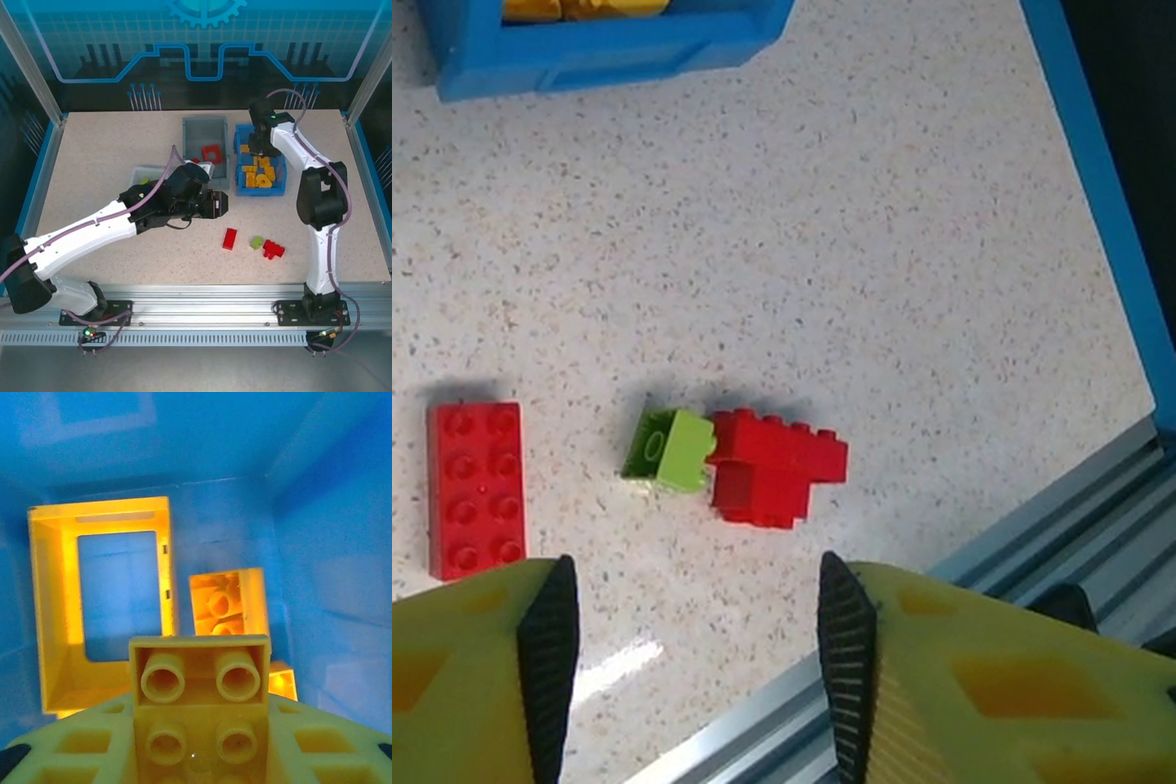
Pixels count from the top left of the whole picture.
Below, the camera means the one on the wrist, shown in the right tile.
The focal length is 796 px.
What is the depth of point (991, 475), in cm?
46.3
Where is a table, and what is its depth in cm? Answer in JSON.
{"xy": [894, 233], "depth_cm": 45.7}
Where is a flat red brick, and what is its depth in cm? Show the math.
Location: (476, 487)
Edges: (430, 492), (524, 490)
Size in the image = sqrt((524 - 430)**2 + (492 - 490)**2) = 94 px
True size ~ 3.4 cm
Depth = focal length * true size / size in the image = 796 * 3.4 / 94 = 28.8 cm
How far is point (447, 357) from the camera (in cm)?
31.5
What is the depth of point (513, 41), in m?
0.289
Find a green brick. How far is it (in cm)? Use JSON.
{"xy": [668, 450], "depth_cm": 32.2}
